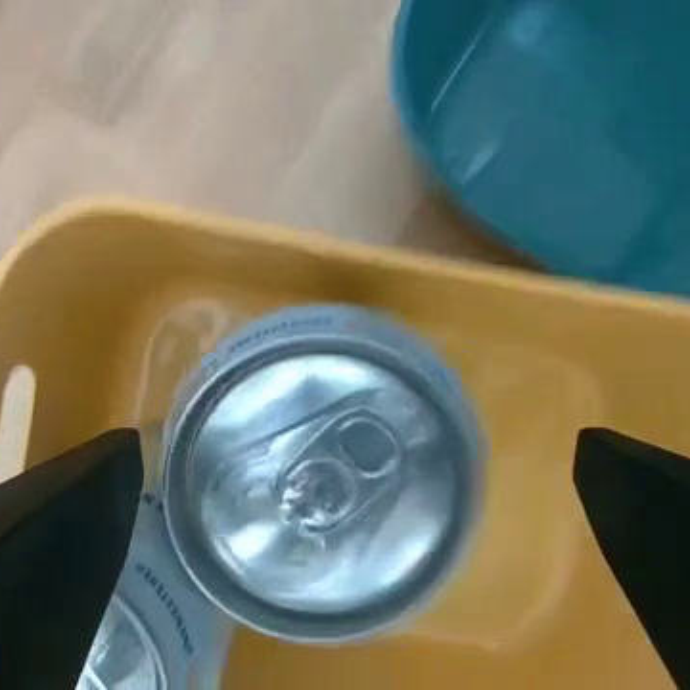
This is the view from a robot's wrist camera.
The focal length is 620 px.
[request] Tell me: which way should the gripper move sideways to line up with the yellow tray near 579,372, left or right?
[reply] Right
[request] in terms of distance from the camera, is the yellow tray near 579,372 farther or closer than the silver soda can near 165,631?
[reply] Farther
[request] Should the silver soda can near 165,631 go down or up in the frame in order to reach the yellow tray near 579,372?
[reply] Up
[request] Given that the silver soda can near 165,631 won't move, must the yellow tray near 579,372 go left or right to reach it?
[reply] Left
